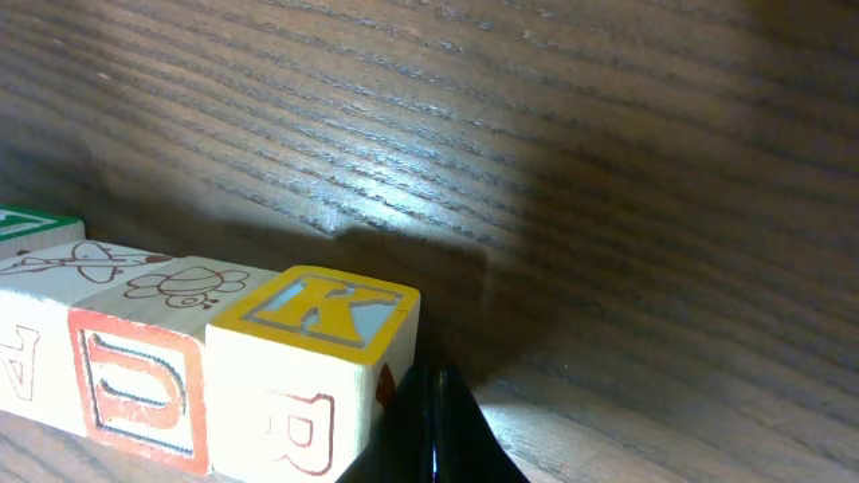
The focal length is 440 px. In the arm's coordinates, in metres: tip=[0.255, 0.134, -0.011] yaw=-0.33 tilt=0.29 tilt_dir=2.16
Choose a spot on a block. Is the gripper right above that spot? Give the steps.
Block: pixel (136, 333)
Where the gripper would land: (429, 386)
Error right in the image ≈ -0.048 m
Error up in the image ≈ 0.020 m
Image right, in the arm's axes = (cos(yaw), sin(yaw)) = (cos(-0.33), sin(-0.33)) = (0.946, -0.324)
Image up, in the arm's axes = (-sin(yaw), cos(yaw)) = (0.324, 0.946)
Move = error right × image right + error up × image up = -0.048 × (0.946, -0.324) + 0.020 × (0.324, 0.946) = (-0.039, 0.034) m
Goal = tip + move = (0.255, 0.134) + (-0.039, 0.034) = (0.216, 0.168) m
Distance to move = √((-0.039)² + 0.034²) = 0.052 m
Lined up (within 0.02 m)? 0.052 ≥ 0.02, so no
